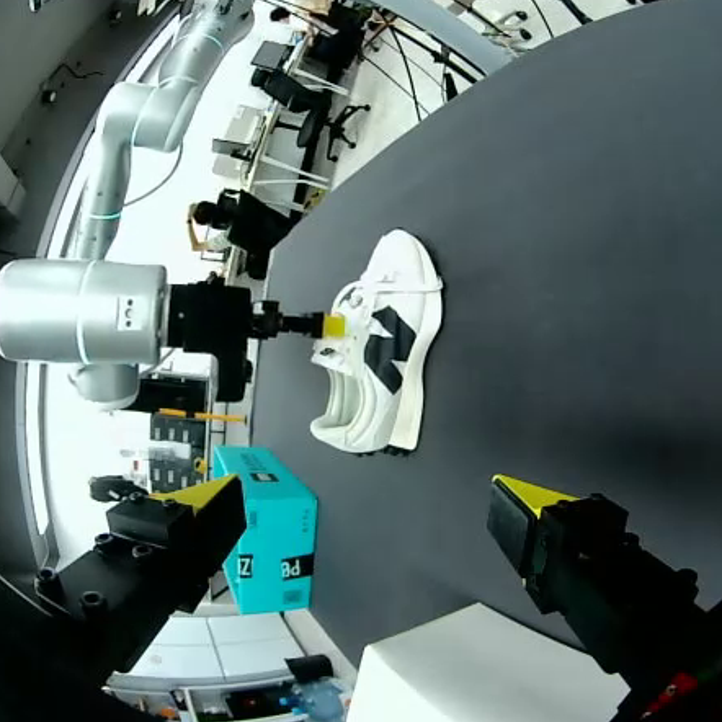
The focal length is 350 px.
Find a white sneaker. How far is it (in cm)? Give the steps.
Location: (391, 309)
Opposite edges: (354, 451), (398, 231)
Apparent size = √((398 - 354)² + (451 - 231)²) = 224 px
Actual size ≈ 27.6 cm
Depth = focal length × actual size / apparent size = 350 × 27.6 / 224 = 43.1 cm
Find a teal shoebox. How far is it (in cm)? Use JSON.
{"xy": [267, 567], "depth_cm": 55.9}
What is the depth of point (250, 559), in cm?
54.3
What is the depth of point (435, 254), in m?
0.434
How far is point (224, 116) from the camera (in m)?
3.118
